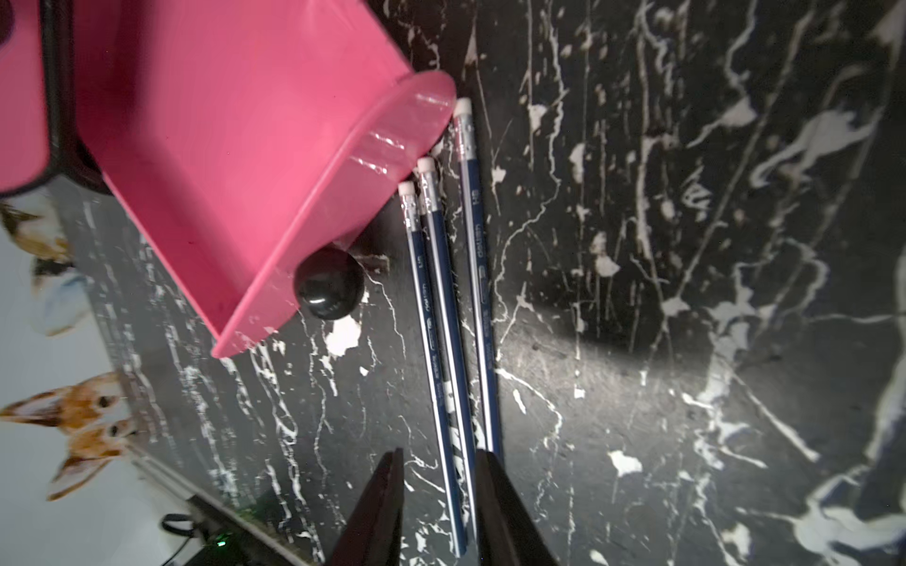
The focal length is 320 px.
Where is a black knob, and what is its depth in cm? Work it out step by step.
Location: (328, 284)
Endpoints: (304, 261), (356, 305)
Size in the image = √((356 - 304)² + (305 - 261)²) = 68 px
True size ≈ 2.8 cm
Distance = focal length · true size / size in the image = 320 · 2.8 / 68 = 13.2 cm
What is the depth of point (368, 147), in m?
0.100
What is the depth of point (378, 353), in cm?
17.4
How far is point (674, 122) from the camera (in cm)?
9.0
